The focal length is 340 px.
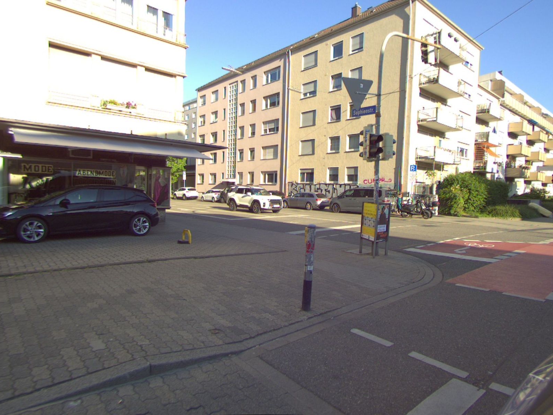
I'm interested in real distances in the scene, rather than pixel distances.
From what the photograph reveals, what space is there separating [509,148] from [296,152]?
1095 inches

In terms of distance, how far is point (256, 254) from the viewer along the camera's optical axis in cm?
749

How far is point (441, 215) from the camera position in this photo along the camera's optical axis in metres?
22.7

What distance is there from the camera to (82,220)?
9.00 metres

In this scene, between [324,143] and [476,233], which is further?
[324,143]

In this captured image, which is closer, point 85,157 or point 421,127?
point 85,157

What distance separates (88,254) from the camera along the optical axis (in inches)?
268

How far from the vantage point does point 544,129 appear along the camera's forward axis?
47.6 meters

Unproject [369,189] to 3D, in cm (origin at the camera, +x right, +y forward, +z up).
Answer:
(653, 2436, 121)

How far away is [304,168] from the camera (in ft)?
113

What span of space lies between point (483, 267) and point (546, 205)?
30890mm

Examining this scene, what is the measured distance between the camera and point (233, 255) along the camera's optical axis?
726cm

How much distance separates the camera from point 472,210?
79.2 ft

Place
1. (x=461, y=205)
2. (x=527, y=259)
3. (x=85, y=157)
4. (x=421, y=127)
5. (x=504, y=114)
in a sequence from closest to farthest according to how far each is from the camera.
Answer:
(x=527, y=259)
(x=85, y=157)
(x=461, y=205)
(x=421, y=127)
(x=504, y=114)

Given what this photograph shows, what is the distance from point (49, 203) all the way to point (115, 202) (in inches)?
62.9

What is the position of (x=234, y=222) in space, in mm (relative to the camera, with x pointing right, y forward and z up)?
(-1936, 15606, -649)

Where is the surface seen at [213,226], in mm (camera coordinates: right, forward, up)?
(-2430, 13060, -691)

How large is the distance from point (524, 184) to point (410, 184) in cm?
3240

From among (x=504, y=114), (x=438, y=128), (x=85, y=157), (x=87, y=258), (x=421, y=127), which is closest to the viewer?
(x=87, y=258)

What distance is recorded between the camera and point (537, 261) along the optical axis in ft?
25.4

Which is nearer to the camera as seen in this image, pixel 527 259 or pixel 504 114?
pixel 527 259

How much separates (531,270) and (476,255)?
1.52m

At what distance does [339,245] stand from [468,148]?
30.3m
